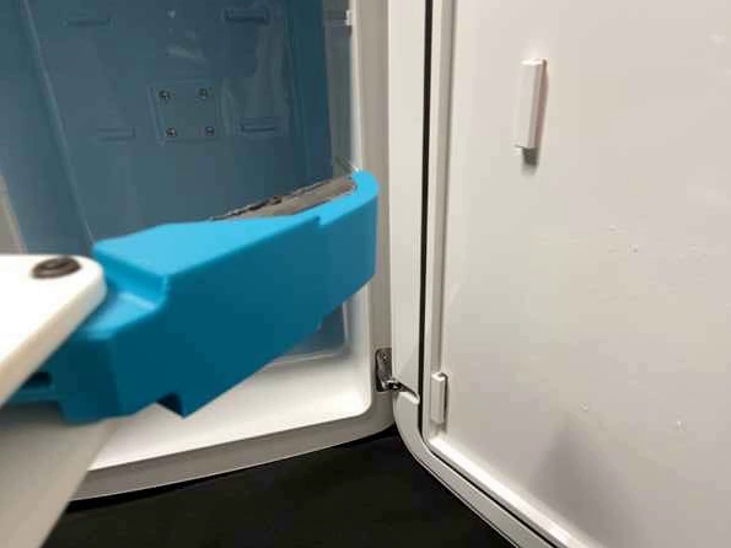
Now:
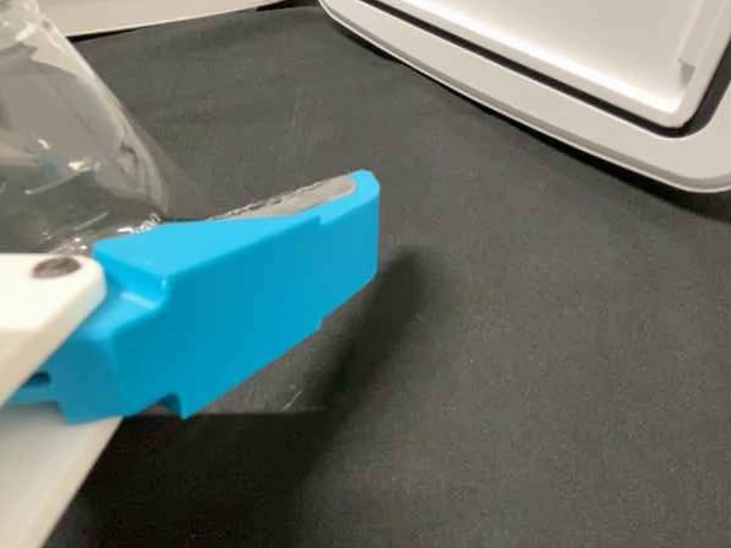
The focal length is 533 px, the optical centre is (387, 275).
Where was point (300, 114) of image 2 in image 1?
out of view
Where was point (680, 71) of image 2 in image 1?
out of view
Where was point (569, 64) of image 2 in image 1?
out of view
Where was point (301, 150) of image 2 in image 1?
out of view
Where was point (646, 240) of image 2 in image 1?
out of view
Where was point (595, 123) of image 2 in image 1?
out of view
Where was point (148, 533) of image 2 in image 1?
out of view
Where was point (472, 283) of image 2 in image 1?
out of view
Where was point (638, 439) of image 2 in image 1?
out of view
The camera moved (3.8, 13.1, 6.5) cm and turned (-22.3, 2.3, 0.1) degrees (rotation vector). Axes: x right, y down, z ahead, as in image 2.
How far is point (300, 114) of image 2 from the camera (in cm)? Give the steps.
Same point in image 1: out of view, so can't triangulate
Depth ≈ 26.9 cm
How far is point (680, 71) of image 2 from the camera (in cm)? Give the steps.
Same point in image 1: out of view, so can't triangulate
Depth ≈ 19.1 cm
